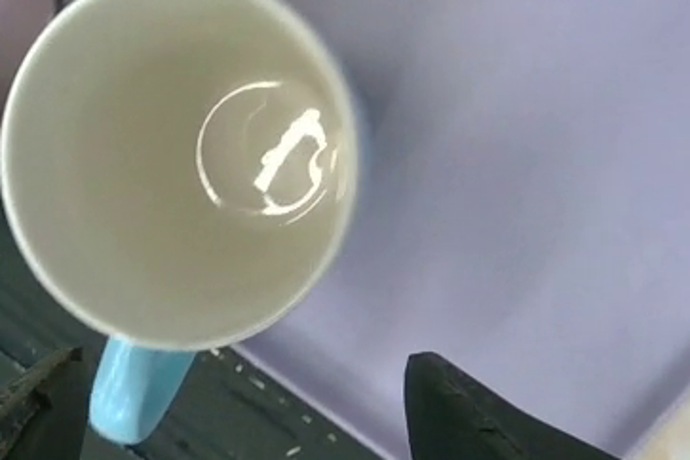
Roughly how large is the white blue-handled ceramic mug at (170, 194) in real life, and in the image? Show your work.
Actual span ≈ 8.0 cm
Edge pixels: (35, 42), (280, 318)
Apparent span = √((280 - 35)² + (318 - 42)²) = 369 px
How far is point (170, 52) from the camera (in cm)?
20.4
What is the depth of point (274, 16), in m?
0.153
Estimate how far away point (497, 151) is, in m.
0.244
